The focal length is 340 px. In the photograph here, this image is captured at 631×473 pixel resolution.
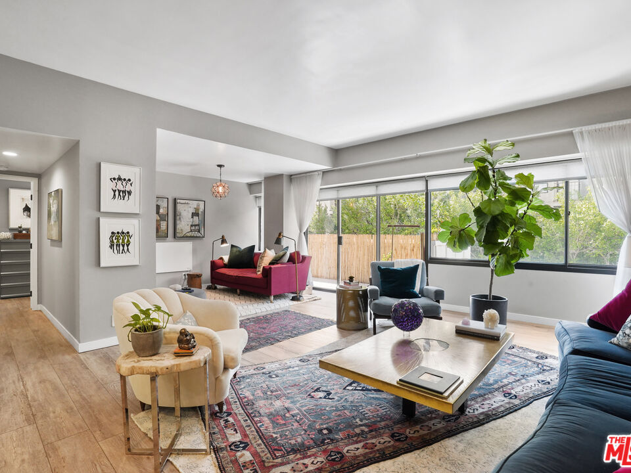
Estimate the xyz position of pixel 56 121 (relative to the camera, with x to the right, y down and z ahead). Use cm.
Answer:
(-248, -111, 318)

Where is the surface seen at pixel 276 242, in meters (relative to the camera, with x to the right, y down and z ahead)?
(-0.68, 0.11, 5.88)

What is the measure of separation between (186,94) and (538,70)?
3.58 m

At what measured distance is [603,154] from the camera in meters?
3.91

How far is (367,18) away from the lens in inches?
97.1

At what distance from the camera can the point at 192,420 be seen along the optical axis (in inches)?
87.5

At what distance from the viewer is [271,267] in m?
5.80

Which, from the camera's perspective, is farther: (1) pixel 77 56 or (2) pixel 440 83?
(2) pixel 440 83

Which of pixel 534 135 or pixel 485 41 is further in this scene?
pixel 534 135

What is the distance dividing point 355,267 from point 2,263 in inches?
258

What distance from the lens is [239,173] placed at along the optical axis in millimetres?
6998

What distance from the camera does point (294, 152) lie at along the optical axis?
565 cm

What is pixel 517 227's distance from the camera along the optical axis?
362cm

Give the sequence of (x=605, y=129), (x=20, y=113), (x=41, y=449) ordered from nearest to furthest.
(x=41, y=449) → (x=20, y=113) → (x=605, y=129)

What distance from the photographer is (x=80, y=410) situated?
233 cm

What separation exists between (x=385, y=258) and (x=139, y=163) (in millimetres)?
4298

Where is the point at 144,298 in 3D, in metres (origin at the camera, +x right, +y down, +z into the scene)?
(-1.28, 0.46, 2.49)

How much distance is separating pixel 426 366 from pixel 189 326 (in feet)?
4.87

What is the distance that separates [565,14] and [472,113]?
6.69 feet

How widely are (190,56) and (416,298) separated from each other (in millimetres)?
3445

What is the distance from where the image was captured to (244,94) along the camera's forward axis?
376 cm

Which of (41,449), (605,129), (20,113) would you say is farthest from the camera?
(605,129)

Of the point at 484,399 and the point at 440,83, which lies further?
the point at 440,83
